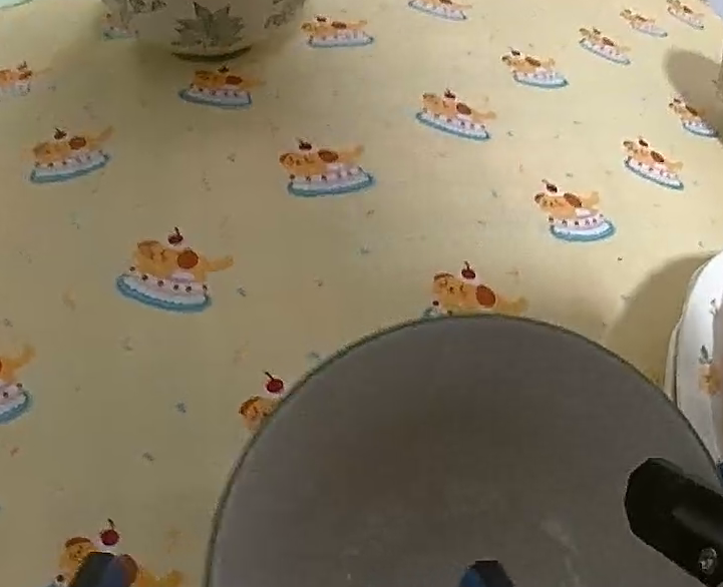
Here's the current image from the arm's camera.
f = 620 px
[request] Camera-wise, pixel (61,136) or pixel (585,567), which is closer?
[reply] That's pixel (585,567).
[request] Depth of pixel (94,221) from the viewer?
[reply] Roughly 9.3 inches from the viewpoint.
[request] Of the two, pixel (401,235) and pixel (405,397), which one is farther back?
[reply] My answer is pixel (401,235).
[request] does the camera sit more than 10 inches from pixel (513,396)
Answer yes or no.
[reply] no
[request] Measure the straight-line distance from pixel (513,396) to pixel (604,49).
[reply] The distance is about 13.0 inches.
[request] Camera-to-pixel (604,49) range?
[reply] The depth is 14.8 inches.
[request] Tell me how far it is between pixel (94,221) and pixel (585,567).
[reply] ~8.5 inches
